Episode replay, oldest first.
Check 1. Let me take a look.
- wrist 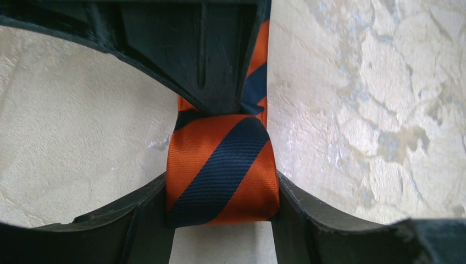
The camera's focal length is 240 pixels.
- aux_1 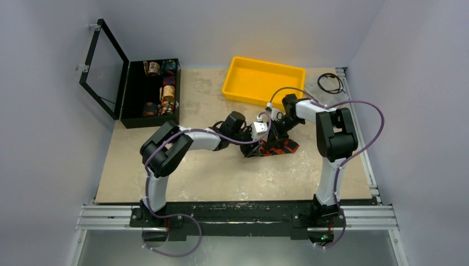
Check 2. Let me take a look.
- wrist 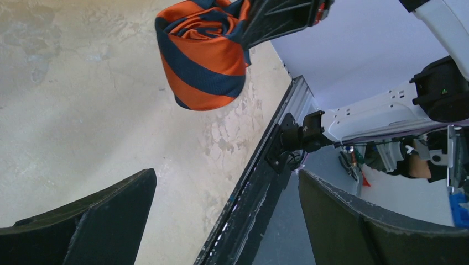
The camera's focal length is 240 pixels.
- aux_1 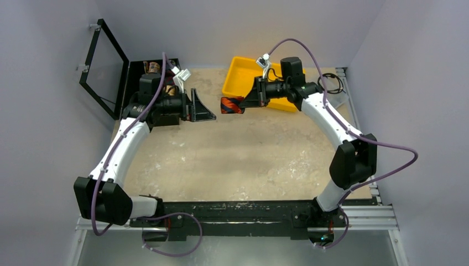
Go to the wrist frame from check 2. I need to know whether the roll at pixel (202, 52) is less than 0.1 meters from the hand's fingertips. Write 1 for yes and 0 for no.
1

